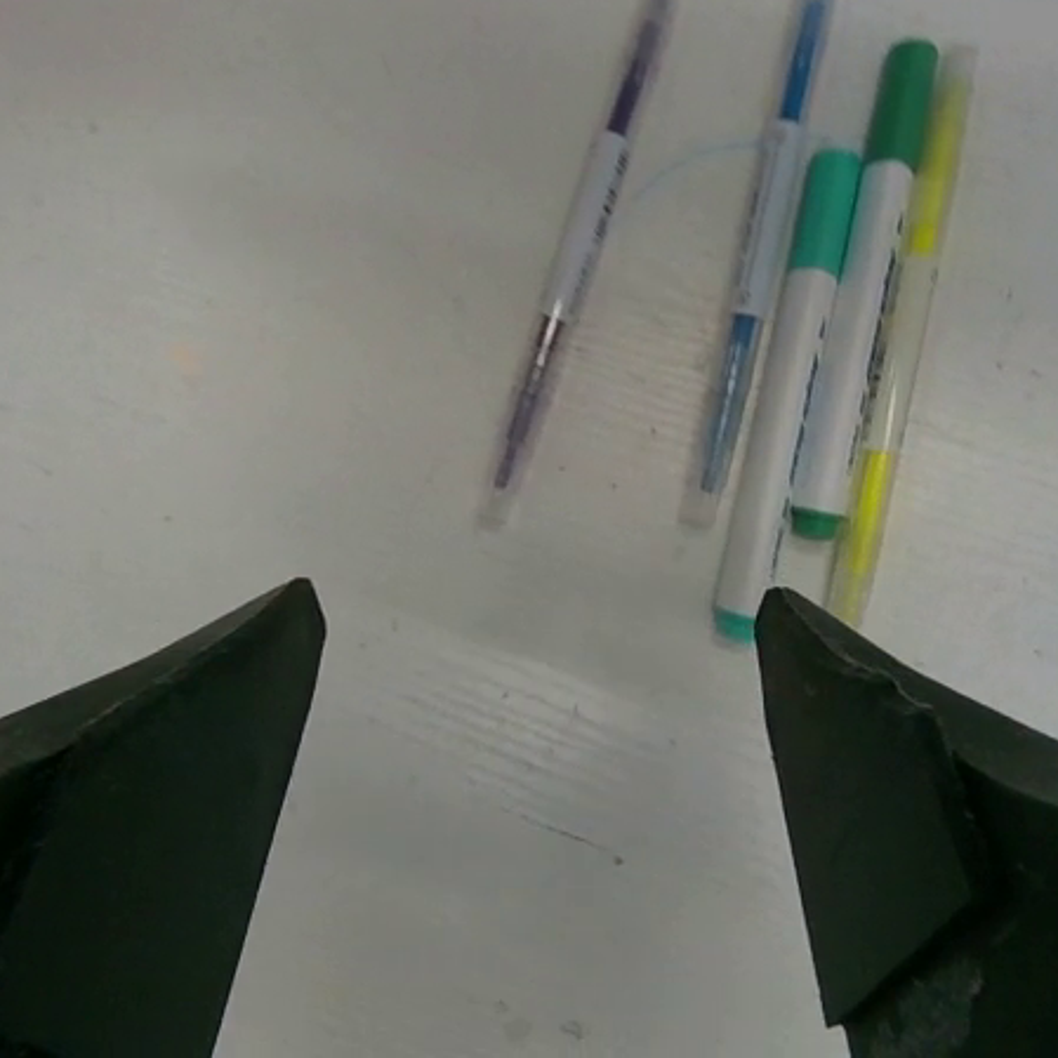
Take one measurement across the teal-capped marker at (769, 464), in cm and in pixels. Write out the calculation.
Real span ≈ 12.3 cm
Endpoints: (731, 640), (839, 152)
Apparent span = sqrt((839 - 731)^2 + (640 - 152)^2) = 500 px
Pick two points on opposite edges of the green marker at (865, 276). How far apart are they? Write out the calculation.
Real span ≈ 12.4 cm
Endpoints: (811, 538), (914, 40)
Apparent span = sqrt((914 - 811)^2 + (538 - 40)^2) = 509 px
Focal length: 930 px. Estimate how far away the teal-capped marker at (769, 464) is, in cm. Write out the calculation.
Depth = focal length * real span / apparent span = 930 * 12.3 / 500 = 22.9 cm
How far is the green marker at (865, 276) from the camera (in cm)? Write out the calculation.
Depth = focal length * real span / apparent span = 930 * 12.4 / 509 = 22.7 cm
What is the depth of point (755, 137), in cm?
23.2
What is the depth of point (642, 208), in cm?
23.6
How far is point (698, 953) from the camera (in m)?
0.239
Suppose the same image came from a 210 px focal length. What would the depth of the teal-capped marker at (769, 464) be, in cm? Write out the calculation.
Depth = focal length * real span / apparent span = 210 * 12.3 / 500 = 5.2 cm
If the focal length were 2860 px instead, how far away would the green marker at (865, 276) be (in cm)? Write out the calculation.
Depth = focal length * real span / apparent span = 2860 * 12.4 / 509 = 69.7 cm
